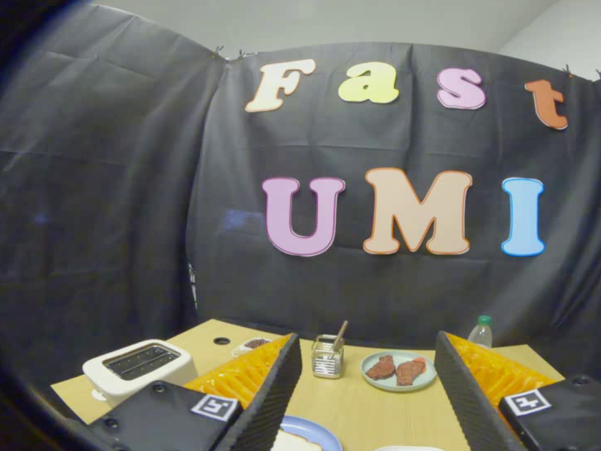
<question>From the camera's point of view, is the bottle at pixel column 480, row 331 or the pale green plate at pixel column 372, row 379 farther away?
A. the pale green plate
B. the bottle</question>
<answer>A.</answer>
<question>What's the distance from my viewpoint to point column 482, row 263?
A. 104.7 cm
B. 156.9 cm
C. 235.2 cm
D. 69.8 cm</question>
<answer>D.</answer>
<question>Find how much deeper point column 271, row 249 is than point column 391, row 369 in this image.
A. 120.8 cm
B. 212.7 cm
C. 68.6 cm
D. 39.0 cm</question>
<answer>D.</answer>
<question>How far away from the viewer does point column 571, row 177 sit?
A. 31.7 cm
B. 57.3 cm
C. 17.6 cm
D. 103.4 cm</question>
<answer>B.</answer>
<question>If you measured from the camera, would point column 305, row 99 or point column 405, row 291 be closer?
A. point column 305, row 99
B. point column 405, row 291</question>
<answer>B.</answer>
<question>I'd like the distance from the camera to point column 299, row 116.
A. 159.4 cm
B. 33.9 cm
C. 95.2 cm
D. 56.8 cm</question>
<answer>C.</answer>
